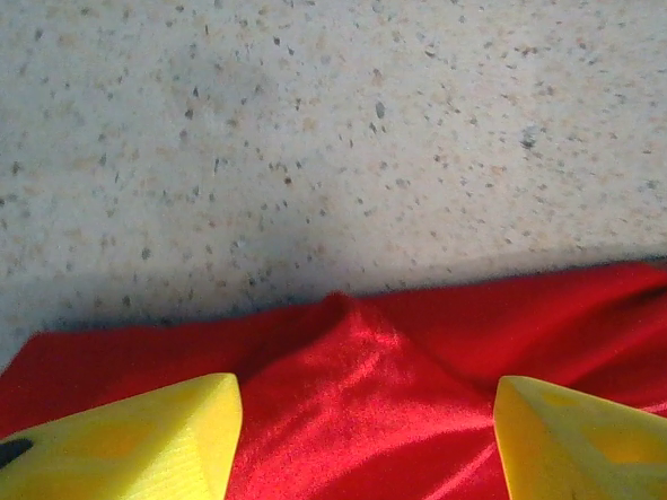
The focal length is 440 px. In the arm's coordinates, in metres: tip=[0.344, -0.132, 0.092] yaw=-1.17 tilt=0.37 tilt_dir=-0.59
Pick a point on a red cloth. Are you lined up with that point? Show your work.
Red cloth: at (367, 394)
Going straight down, the gripper lands at: (321, 310)
Gap right in the picture ≈ 0.014 m
Gap up in the picture ≈ -0.030 m
Picture right, in the arm's axes = (cos(yaw), sin(yaw)) = (cos(-1.17), sin(-1.17)) = (0.390, -0.921)
Picture up, in the arm's axes = (-sin(yaw), cos(yaw)) = (0.921, 0.390)
Move = gap right × picture right + gap up × picture up = 0.014 × (0.390, -0.921) + (-0.030) × (0.921, 0.390) = (-0.022, -0.025) m
Target = tip + move = (0.344, -0.132) + (-0.022, -0.025) = (0.322, -0.157) m
Distance to move = √((-0.022)² + (-0.025)²) = 0.033 m
Lined up (within 0.02 m)? 0.033 ≥ 0.02, so no
